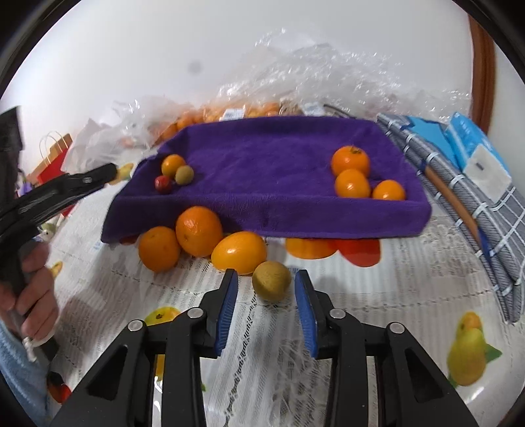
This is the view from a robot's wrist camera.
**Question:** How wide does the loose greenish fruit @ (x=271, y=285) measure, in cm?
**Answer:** Something like 2.5 centimeters.

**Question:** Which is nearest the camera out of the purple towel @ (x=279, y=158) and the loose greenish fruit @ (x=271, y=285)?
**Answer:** The loose greenish fruit is closer.

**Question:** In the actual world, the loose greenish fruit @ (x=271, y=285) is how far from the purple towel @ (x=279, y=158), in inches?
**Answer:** Approximately 7.3 inches.

